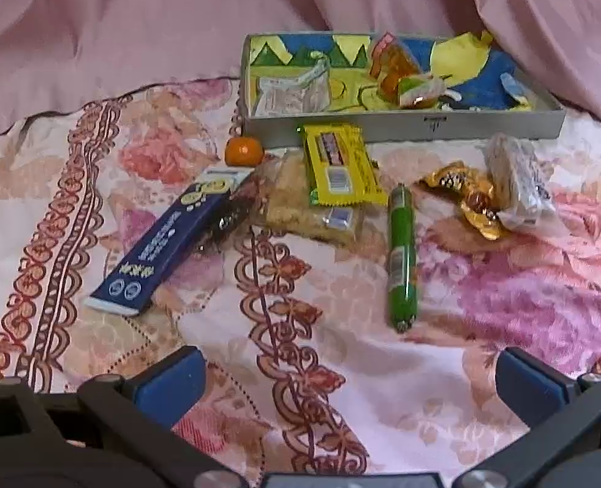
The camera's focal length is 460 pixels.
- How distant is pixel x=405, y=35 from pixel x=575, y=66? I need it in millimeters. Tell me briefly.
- Somewhere around 244 millimetres.
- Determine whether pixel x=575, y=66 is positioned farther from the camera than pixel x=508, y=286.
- Yes.
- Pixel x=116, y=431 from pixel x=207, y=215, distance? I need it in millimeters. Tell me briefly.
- The distance is about 257 millimetres.
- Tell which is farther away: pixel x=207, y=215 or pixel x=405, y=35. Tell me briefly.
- My answer is pixel x=405, y=35.
